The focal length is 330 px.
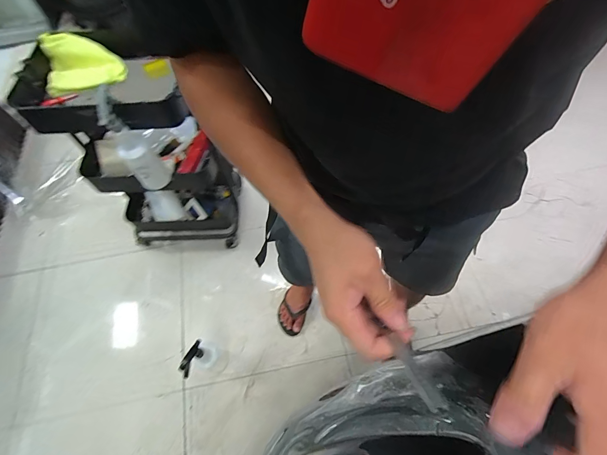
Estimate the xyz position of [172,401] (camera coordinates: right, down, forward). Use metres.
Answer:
(-0.456, 0.603, 1.132)

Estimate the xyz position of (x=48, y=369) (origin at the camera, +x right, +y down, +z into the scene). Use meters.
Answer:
(-0.949, 0.529, 1.216)

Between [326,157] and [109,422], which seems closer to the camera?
[326,157]

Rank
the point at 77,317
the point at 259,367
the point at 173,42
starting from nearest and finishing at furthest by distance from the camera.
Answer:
1. the point at 173,42
2. the point at 259,367
3. the point at 77,317

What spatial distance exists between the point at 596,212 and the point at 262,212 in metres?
1.45

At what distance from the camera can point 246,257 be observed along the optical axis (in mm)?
1398

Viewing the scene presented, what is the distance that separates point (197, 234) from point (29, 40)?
1.56 m

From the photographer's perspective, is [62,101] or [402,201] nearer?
[402,201]

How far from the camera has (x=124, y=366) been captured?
1.22 metres

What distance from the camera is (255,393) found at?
115.8 cm

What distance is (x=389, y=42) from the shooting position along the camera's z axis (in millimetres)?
130

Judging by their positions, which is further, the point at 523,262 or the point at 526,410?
the point at 523,262

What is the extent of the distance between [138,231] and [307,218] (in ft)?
4.12

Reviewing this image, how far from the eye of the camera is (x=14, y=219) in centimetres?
141.5

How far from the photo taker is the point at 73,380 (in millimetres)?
1209

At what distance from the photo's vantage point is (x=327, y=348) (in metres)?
1.22

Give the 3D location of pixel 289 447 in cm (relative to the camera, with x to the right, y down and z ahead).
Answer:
(-1.9, 29.8, 44.3)

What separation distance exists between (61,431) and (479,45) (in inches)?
60.91

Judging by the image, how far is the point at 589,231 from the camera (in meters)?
1.41

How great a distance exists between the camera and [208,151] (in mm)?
1106

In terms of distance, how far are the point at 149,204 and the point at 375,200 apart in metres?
1.17

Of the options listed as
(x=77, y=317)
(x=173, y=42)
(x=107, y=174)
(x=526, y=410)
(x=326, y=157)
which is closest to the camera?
(x=526, y=410)

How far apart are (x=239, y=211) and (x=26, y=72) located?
2.607 feet
